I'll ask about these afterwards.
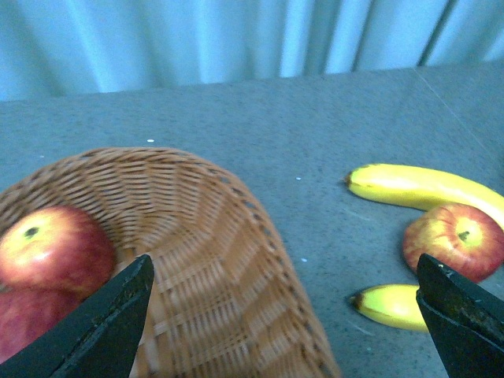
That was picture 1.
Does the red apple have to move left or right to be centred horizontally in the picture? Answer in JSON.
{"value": "right"}
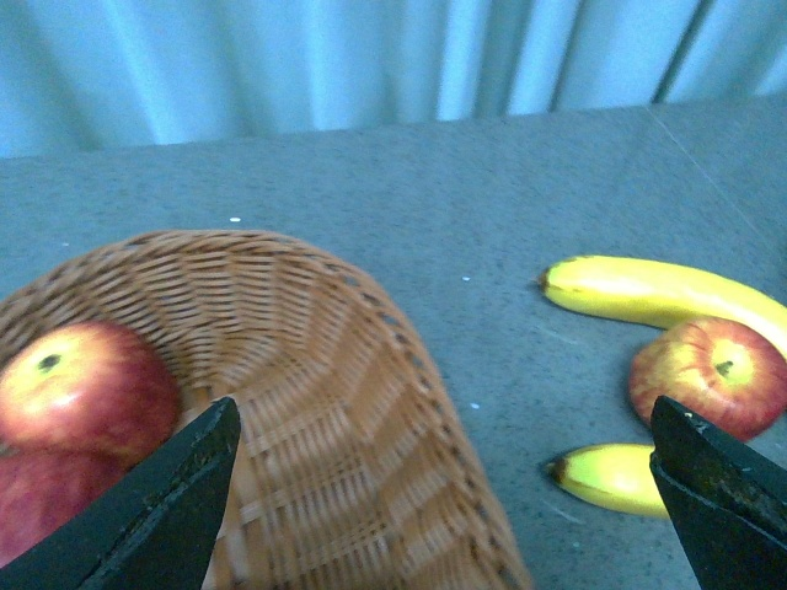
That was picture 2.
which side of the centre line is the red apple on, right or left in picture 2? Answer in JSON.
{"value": "left"}
